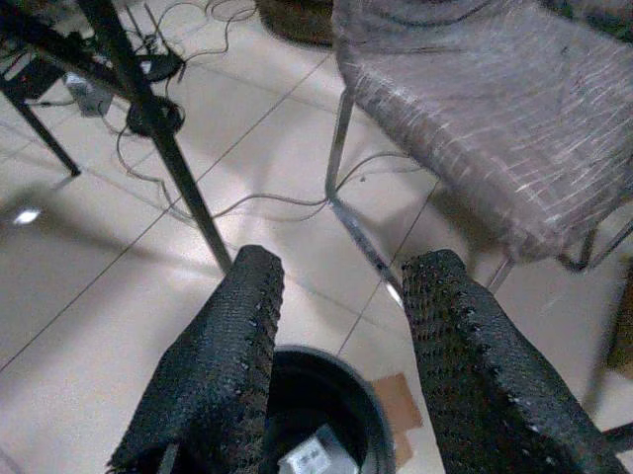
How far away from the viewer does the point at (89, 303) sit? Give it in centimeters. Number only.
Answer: 85.2
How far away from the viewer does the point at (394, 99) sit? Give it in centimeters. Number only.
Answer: 56.2
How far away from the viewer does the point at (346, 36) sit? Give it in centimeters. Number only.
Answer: 60.5
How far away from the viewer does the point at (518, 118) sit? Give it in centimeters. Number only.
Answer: 51.1
